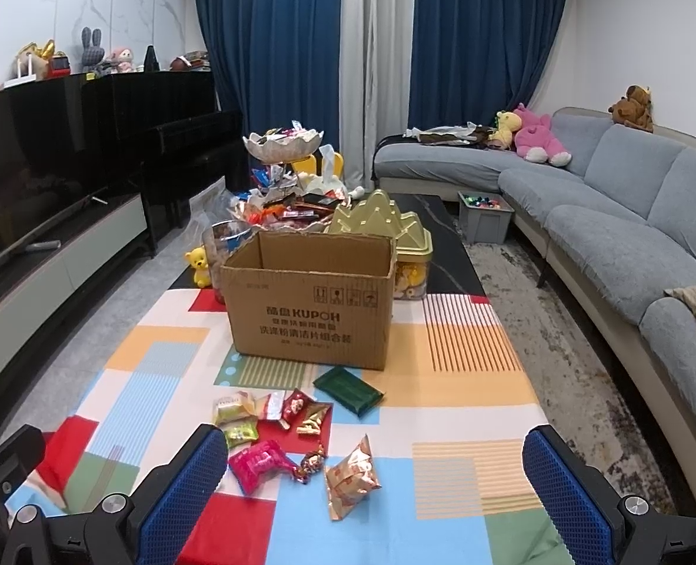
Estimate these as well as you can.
Along the camera's viewing axis, the point at (x=490, y=137) is 2.31 m out.
Checking the point at (x=135, y=106) against the point at (x=439, y=49), the farther from the camera turns out to be the point at (x=439, y=49).
The point at (x=483, y=46) is at a depth of 2.29 m.
The depth at the point at (x=370, y=79) is 2.49 m.
The point at (x=203, y=66) has a depth from the camera of 2.42 m.
In this image, the depth of the point at (x=350, y=132) is roughly 2.69 m.
